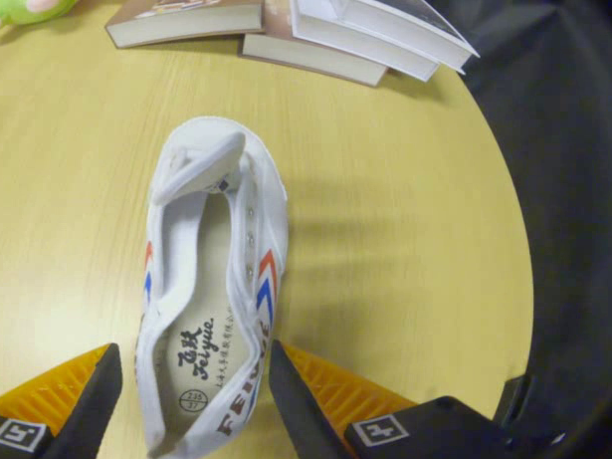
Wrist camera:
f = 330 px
The depth of point <31, 276> is 0.164 m.
Going straight from point <135, 428> to point <94, 112> covers 0.303 m.
The camera depth at point <269, 405> is 0.200 m.
Point <203, 97> sits 0.280 m from the camera.
Taking depth into account, point <269, 405> and point <387, 397> are 0.133 m apart.
The distance between the camera and point <387, 397> comes out to 0.103 m.
